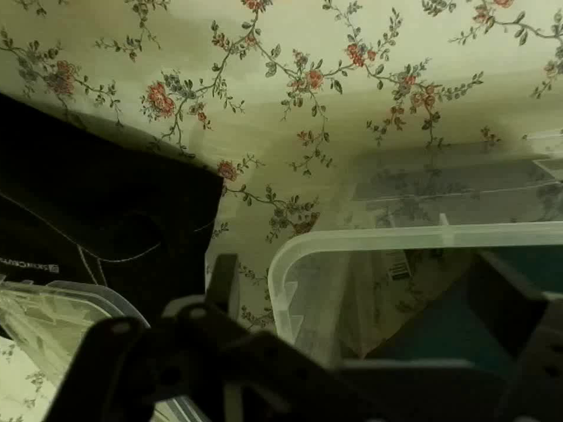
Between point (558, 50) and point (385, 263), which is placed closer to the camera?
point (558, 50)

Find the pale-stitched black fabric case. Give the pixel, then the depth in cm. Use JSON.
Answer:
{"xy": [45, 223], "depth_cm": 43.3}

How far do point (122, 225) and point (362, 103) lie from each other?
27.3 cm

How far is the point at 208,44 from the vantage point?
462 mm

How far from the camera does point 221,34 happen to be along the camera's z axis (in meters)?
0.46

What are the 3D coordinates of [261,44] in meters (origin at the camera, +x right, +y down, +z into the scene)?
(-0.021, -0.175, 0.454)

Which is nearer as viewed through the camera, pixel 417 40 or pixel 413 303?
pixel 417 40

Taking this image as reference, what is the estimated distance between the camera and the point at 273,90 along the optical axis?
47.1cm

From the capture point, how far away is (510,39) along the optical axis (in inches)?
16.32

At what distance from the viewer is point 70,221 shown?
1.261ft

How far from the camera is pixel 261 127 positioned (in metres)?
0.49

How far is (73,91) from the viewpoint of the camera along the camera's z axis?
1.661 feet

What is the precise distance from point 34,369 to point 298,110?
580mm

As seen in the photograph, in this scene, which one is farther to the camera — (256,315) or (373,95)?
(256,315)

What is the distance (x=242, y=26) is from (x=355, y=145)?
0.17 meters

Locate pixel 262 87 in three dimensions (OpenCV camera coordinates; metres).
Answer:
(-0.021, -0.135, 0.471)

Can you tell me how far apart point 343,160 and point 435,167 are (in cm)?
11.1

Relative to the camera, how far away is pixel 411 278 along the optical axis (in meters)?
0.53
